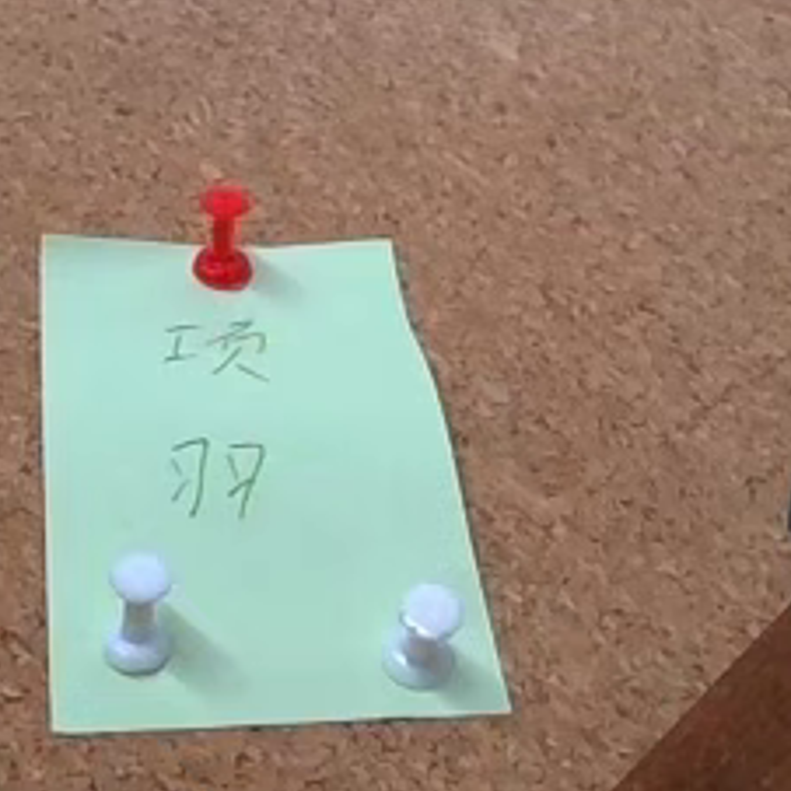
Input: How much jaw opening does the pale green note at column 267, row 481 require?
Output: 5.0 cm
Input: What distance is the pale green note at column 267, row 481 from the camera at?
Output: 16.8 cm
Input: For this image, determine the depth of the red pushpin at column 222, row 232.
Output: 18.8 cm
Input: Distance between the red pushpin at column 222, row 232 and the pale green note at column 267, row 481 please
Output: 3.9 cm
